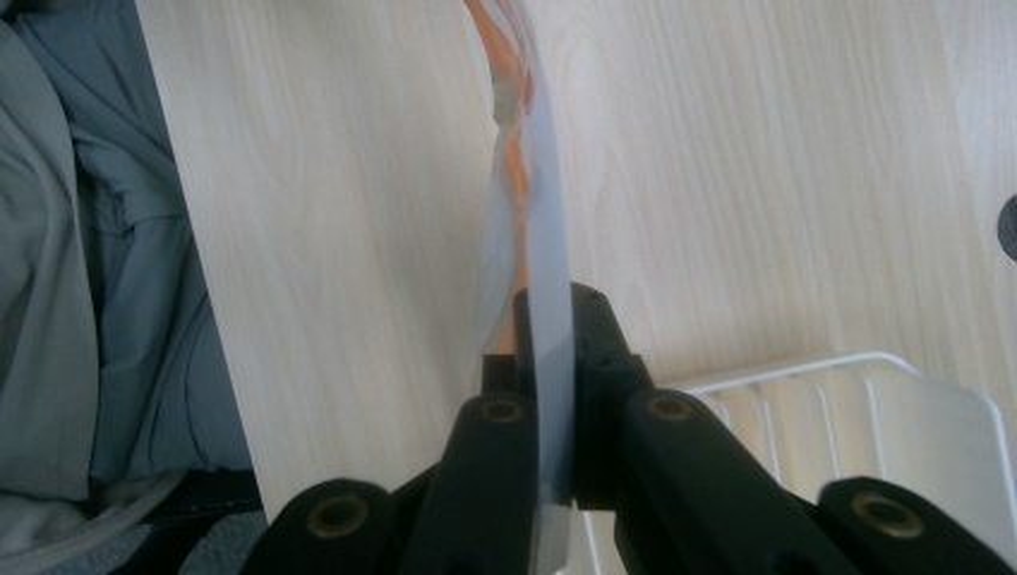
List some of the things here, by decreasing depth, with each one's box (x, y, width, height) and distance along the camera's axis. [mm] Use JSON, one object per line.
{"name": "gray fabric clothing", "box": [17, 0, 232, 482], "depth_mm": 386}
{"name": "gray fabric clothing", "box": [0, 22, 98, 476], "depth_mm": 340}
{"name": "white plastic basket", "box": [566, 352, 451, 223], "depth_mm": 275}

